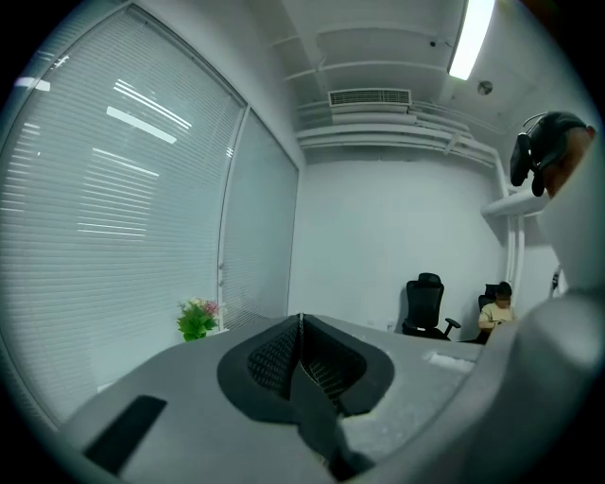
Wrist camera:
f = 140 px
Comparing the office chair at pixel column 425, row 304 and point column 202, row 281, the more distant object is the office chair at pixel column 425, row 304.
The z-distance from the camera to point column 426, row 242 is 1.41 metres.
Depth-wise, point column 278, row 127 exceeds point column 233, row 144 by 0.44 metres.
Point column 327, row 265 has a depth from the camera of 1.80 metres.
Point column 417, row 134 is at a depth of 1.09 metres.
Point column 307, row 211 has a depth from the camera of 1.96 metres.
